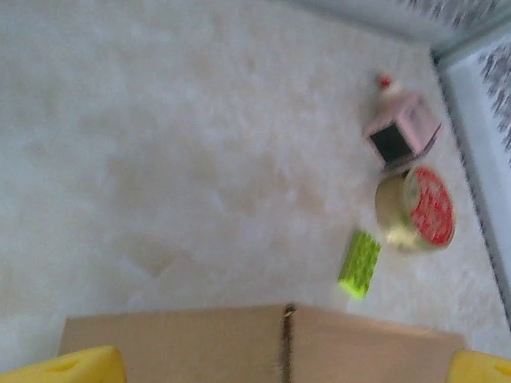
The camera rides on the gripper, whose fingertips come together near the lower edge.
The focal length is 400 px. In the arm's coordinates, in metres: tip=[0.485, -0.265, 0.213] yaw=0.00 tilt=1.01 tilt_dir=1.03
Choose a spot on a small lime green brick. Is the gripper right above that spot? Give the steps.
Small lime green brick: pixel (359, 264)
Going straight down, the gripper lands at: (82, 366)
Offset right in the picture: about 0.231 m
Offset up in the picture: about 0.098 m
Picture right, in the arm's axes = (cos(yaw), sin(yaw)) = (cos(0.00), sin(0.00)) = (1.000, 0.000)
Picture up, in the arm's axes = (-sin(yaw), cos(yaw)) = (0.000, 1.000)
Move = offset right * picture right + offset up * picture up = 0.231 * (1.000, 0.000) + 0.098 * (0.000, 1.000) = (0.231, 0.098) m
New position = tip + move = (0.485, -0.265) + (0.231, 0.098) = (0.716, -0.167) m
Length of the move = sqrt(0.231^2 + 0.098^2) = 0.251 m
Lined up (within 0.02 m)? 0.251 >= 0.02, so no
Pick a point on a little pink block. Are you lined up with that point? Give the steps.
Little pink block: pixel (401, 132)
Going straight down, the gripper lands at: (82, 366)
Offset right in the picture: about 0.259 m
Offset up in the picture: about 0.239 m
Picture right, in the arm's axes = (cos(yaw), sin(yaw)) = (cos(0.00), sin(0.00)) = (1.000, 0.000)
Picture up, in the arm's axes = (-sin(yaw), cos(yaw)) = (0.000, 1.000)
Move = offset right * picture right + offset up * picture up = 0.259 * (1.000, 0.000) + 0.239 * (0.000, 1.000) = (0.259, 0.239) m
New position = tip + move = (0.485, -0.265) + (0.259, 0.239) = (0.744, -0.026) m
Length of the move = sqrt(0.259^2 + 0.239^2) = 0.352 m
Lined up (within 0.02 m)? 0.352 >= 0.02, so no
